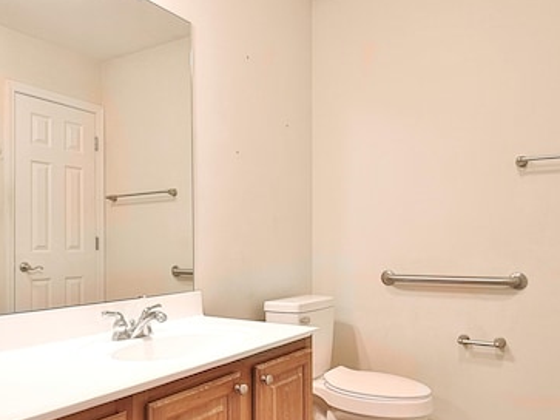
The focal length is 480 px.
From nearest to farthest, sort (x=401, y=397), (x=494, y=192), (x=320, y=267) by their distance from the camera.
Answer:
(x=401, y=397), (x=494, y=192), (x=320, y=267)

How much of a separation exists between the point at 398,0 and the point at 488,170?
1.02 metres

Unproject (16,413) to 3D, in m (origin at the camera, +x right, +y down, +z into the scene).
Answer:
(-0.47, 0.36, 0.84)

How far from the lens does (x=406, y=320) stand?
2452 millimetres

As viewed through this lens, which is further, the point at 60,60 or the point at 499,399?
the point at 499,399

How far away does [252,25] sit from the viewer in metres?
2.38

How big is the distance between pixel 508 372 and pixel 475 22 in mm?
1679

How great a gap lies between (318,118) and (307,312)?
1.17 m

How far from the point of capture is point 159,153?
1865 mm

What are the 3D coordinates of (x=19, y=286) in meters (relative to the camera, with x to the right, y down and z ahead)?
(-0.75, 0.22, 1.39)

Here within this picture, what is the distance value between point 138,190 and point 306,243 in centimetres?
119

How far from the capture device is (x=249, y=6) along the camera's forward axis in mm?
2362

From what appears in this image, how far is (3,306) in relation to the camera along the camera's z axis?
4.42 ft

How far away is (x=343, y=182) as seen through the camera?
271cm

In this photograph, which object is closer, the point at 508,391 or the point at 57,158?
the point at 57,158

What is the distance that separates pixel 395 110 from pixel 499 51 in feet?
1.79

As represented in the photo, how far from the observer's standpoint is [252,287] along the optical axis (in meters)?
2.26

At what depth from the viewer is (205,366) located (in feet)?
3.93

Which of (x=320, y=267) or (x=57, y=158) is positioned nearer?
(x=57, y=158)

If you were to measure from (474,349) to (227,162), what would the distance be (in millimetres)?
1472

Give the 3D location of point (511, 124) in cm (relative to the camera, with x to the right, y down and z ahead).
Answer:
(108, -40, 225)

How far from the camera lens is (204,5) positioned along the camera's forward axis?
2.09m

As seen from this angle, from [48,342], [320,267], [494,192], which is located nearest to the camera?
[48,342]
